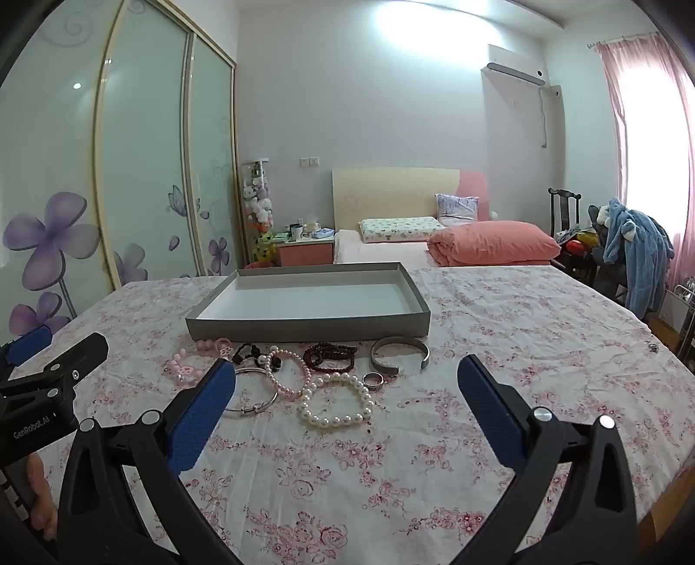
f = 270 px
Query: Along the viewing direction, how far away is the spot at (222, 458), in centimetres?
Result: about 16.4 cm
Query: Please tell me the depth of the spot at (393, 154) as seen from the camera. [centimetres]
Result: about 218.4 cm
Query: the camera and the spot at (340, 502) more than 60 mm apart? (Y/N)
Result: Y
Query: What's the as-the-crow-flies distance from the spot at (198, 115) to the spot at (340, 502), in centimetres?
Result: about 210.3 cm
